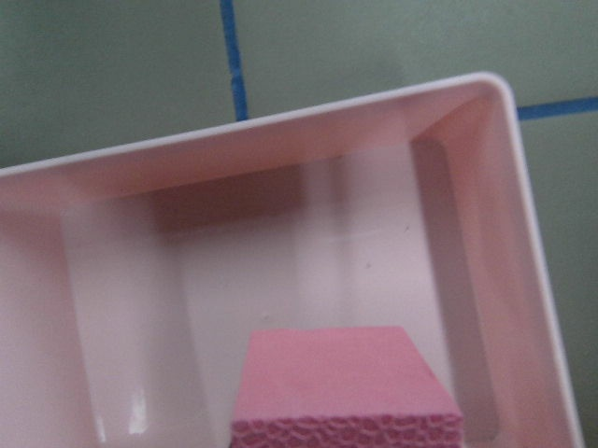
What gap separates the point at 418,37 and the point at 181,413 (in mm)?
333

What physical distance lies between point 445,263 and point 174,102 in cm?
23.8

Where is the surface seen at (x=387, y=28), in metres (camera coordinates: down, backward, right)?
(-0.144, -0.319, 0.064)

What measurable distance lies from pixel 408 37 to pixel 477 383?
0.836 feet

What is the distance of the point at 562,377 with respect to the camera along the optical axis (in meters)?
0.204

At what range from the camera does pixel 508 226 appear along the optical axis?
23.1 centimetres

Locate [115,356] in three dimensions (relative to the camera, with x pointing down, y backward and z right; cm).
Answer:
(10.4, -33.7, -14.4)

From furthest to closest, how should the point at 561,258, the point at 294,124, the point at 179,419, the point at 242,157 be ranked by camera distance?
the point at 179,419
the point at 561,258
the point at 242,157
the point at 294,124

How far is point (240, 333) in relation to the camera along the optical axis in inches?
12.85

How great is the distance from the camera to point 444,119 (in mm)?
272

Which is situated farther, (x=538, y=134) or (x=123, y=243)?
(x=123, y=243)

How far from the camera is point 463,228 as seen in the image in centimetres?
30.8

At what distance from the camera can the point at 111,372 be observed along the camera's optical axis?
33.7cm

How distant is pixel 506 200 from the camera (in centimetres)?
22.8

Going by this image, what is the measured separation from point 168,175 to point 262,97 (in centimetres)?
9.3

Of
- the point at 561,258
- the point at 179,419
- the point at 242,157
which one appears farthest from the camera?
the point at 179,419

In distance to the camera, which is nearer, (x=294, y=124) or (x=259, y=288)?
(x=294, y=124)

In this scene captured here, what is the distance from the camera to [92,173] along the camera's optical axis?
0.260 metres

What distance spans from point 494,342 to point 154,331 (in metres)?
0.246

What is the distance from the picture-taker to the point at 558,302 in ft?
0.994

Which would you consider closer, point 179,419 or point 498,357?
point 498,357

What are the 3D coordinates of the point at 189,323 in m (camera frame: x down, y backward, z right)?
(0.077, -0.330, -0.085)

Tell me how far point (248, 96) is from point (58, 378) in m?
0.253
